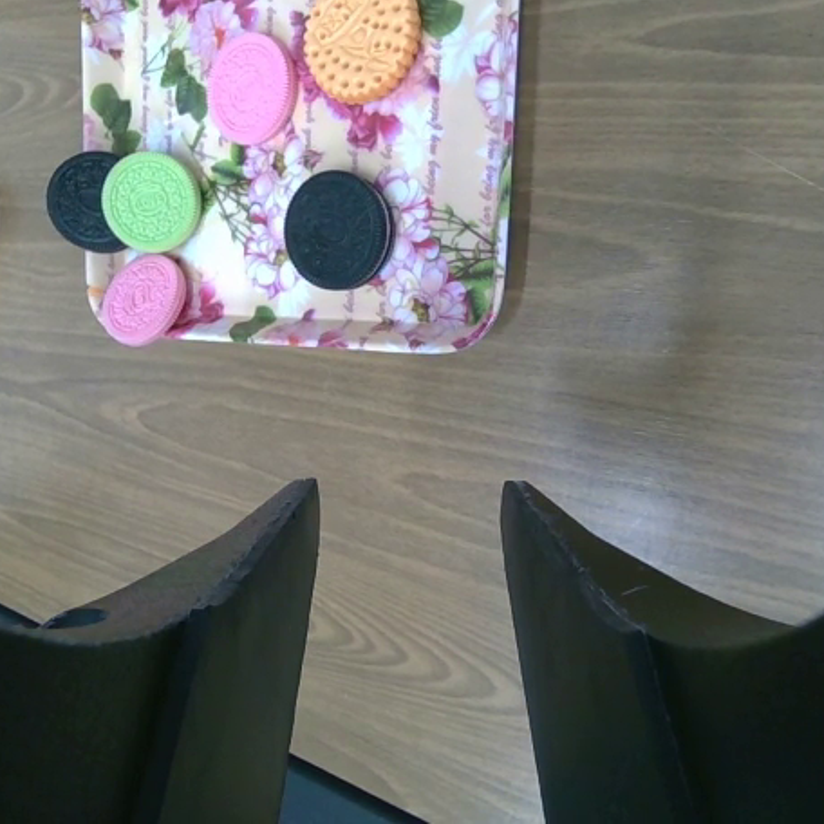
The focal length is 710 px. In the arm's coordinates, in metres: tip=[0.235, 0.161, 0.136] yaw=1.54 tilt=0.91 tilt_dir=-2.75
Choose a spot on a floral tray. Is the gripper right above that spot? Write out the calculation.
Floral tray: at (159, 15)
Where the gripper would land: (571, 415)
Error right in the image ~ -0.189 m
Error up in the image ~ 0.178 m
Image right, in the arm's axes = (cos(yaw), sin(yaw)) = (cos(1.54), sin(1.54)) = (0.031, 1.000)
Image up, in the arm's axes = (-sin(yaw), cos(yaw)) = (-1.000, 0.031)
Move = error right * image right + error up * image up = -0.189 * (0.031, 1.000) + 0.178 * (-1.000, 0.031) = (-0.184, -0.183) m
Goal = tip + move = (0.235, 0.161) + (-0.184, -0.183) = (0.051, -0.022) m
Length of the move = sqrt((-0.184)**2 + (-0.183)**2) = 0.260 m
Lined up (within 0.02 m)? 0.260 >= 0.02, so no
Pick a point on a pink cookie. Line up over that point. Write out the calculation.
Pink cookie: at (252, 74)
Where the gripper would land: (571, 415)
Error right in the image ~ -0.130 m
Error up in the image ~ 0.139 m
Image right, in the arm's axes = (cos(yaw), sin(yaw)) = (cos(1.54), sin(1.54)) = (0.031, 1.000)
Image up, in the arm's axes = (-sin(yaw), cos(yaw)) = (-1.000, 0.031)
Move = error right * image right + error up * image up = -0.130 * (0.031, 1.000) + 0.139 * (-1.000, 0.031) = (-0.143, -0.126) m
Goal = tip + move = (0.235, 0.161) + (-0.143, -0.126) = (0.092, 0.035) m
Length of the move = sqrt((-0.143)**2 + (-0.126)**2) = 0.191 m
Lined up before moving (within 0.02 m)? 0.191 >= 0.02, so no
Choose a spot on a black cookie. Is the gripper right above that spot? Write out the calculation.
Black cookie: at (340, 223)
Where the gripper would land: (571, 415)
Error right in the image ~ -0.085 m
Error up in the image ~ 0.073 m
Image right, in the arm's axes = (cos(yaw), sin(yaw)) = (cos(1.54), sin(1.54)) = (0.031, 1.000)
Image up, in the arm's axes = (-sin(yaw), cos(yaw)) = (-1.000, 0.031)
Move = error right * image right + error up * image up = -0.085 * (0.031, 1.000) + 0.073 * (-1.000, 0.031) = (-0.076, -0.083) m
Goal = tip + move = (0.235, 0.161) + (-0.076, -0.083) = (0.159, 0.078) m
Length of the move = sqrt((-0.076)**2 + (-0.083)**2) = 0.113 m
Lined up (within 0.02 m)? 0.113 >= 0.02, so no
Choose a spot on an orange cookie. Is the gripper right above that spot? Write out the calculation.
Orange cookie: at (364, 29)
Where the gripper would land: (571, 415)
Error right in the image ~ -0.073 m
Error up in the image ~ 0.144 m
Image right, in the arm's axes = (cos(yaw), sin(yaw)) = (cos(1.54), sin(1.54)) = (0.031, 1.000)
Image up, in the arm's axes = (-sin(yaw), cos(yaw)) = (-1.000, 0.031)
Move = error right * image right + error up * image up = -0.073 * (0.031, 1.000) + 0.144 * (-1.000, 0.031) = (-0.146, -0.069) m
Goal = tip + move = (0.235, 0.161) + (-0.146, -0.069) = (0.089, 0.092) m
Length of the move = sqrt((-0.146)**2 + (-0.069)**2) = 0.161 m
Lined up (within 0.02 m)? 0.161 >= 0.02, so no
